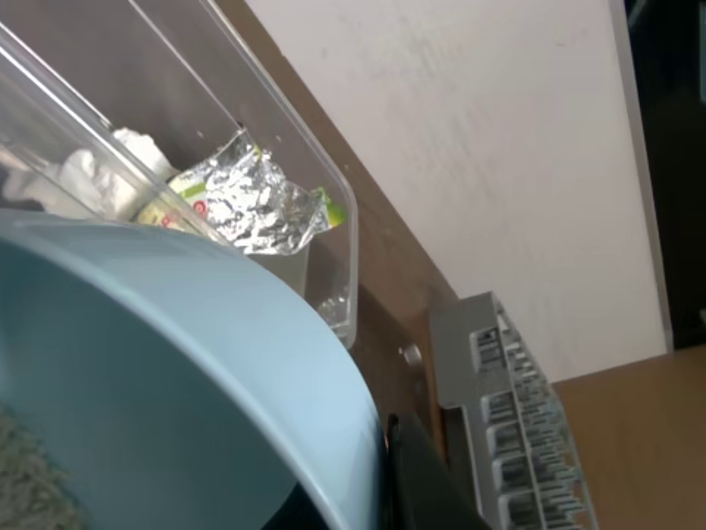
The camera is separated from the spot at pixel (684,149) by 687 millimetres.
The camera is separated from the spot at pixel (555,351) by 1094 millimetres.
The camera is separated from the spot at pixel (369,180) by 687 millimetres.
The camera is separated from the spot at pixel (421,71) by 578 millimetres.
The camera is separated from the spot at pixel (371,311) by 532 millimetres.
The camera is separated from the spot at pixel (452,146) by 662 millimetres.
